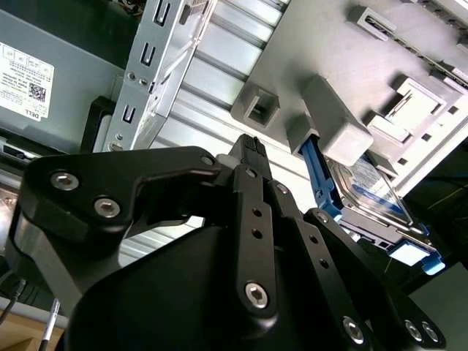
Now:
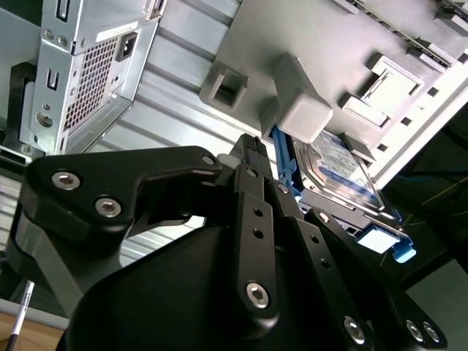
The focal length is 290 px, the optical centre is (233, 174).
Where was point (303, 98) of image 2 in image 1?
[347, 127]
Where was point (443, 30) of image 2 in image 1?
[465, 54]
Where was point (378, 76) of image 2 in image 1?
[402, 96]
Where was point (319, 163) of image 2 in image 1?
[352, 181]
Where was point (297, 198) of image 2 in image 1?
[337, 215]
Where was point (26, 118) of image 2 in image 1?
[99, 146]
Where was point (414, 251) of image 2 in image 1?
[443, 265]
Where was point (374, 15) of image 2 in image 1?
[401, 42]
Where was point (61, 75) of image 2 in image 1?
[136, 110]
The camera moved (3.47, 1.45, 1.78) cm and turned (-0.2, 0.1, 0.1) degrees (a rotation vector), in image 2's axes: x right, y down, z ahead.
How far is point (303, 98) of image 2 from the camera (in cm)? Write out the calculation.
Match in image 1: (347, 127)
Lens distortion: small
With the camera's turn undone = (347, 127) rotated by (0.2, -0.1, -0.1) degrees = (346, 126)
Disparity in x = 346 - 303 = 43 px
Pixels from centre = 346 - 233 = 113 px
Depth = (focal length * move right - pixels from centre * move ahead) / disparity = (290 * 3.47 - 113 * 1.78) / 43 = (1006.3 - 201.14) / 43 = 805.16 / 43 = 18.7 cm
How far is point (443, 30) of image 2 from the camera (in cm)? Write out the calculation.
Match in image 1: (465, 54)
Lens distortion: small
With the camera's turn undone = (465, 54) rotated by (0.2, -0.1, -0.1) degrees = (464, 53)
Disparity in y = 53 - 30 = 23 px
Pixels from centre = 53 - 174 = -121 px
Depth = (focal length * move down - pixels from centre * move ahead) / disparity = (290 * 1.45 - (-121) * 1.78) / 23 = (420.5 - (-215.38)) / 23 = 635.88 / 23 = 27.6 cm
